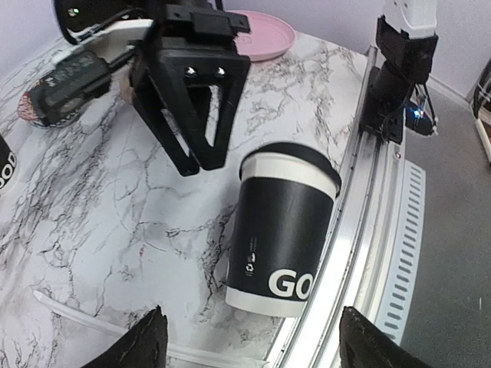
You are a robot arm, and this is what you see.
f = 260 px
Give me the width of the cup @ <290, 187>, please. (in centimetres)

6.8cm

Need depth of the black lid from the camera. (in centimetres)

18.1cm

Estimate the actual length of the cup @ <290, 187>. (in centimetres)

12.1cm

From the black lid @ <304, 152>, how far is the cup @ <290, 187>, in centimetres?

2.9cm

